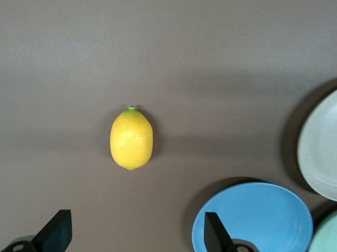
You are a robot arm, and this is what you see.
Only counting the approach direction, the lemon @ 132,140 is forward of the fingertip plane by 0.143 meters.
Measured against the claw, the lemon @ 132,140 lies left.
